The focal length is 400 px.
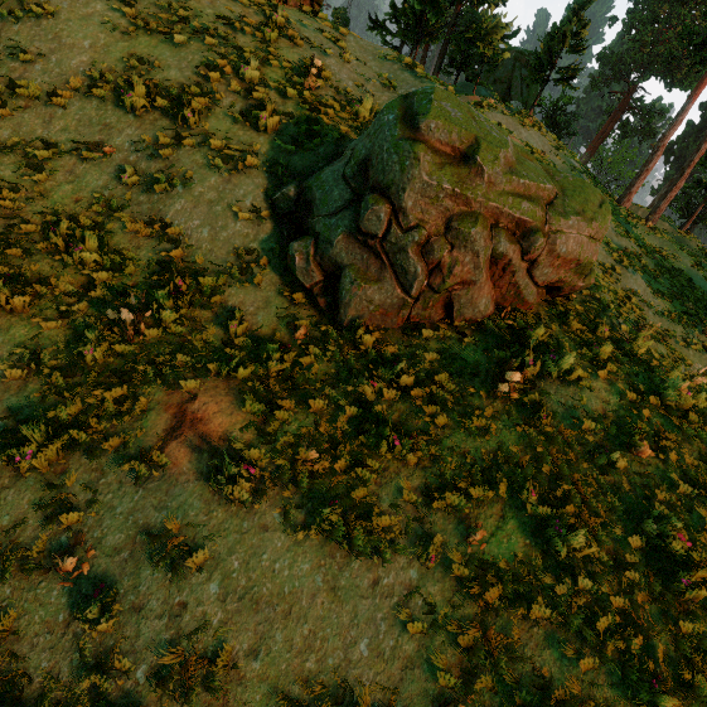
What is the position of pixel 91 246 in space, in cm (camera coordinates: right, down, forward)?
(-456, -186, 689)

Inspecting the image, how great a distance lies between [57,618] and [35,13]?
11.0 metres

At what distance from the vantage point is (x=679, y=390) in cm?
780

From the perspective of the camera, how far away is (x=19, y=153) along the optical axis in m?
7.37

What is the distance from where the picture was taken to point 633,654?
531 centimetres

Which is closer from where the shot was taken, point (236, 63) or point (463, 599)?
point (463, 599)

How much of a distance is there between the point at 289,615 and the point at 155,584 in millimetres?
1718

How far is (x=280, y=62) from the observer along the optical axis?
32.7ft

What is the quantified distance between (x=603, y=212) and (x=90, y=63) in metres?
10.8

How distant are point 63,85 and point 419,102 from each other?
7.18m

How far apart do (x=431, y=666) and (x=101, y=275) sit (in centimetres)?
773

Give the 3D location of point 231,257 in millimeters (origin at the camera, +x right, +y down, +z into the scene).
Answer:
(-2341, -1827, 7637)

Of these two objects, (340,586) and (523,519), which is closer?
(340,586)

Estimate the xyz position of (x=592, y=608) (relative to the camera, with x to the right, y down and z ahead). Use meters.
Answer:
(3.20, 3.41, 5.49)

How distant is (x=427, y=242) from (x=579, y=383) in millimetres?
3700

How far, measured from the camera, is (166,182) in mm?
7663

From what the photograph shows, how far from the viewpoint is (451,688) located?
5022 millimetres

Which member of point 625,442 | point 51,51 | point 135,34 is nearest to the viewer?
point 625,442

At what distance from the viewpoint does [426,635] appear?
529 cm

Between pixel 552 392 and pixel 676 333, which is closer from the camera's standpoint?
pixel 552 392

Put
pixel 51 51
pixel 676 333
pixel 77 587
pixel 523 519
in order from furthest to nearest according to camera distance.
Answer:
pixel 676 333, pixel 51 51, pixel 523 519, pixel 77 587

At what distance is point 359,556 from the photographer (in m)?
5.26

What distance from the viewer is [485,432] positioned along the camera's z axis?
6.62m
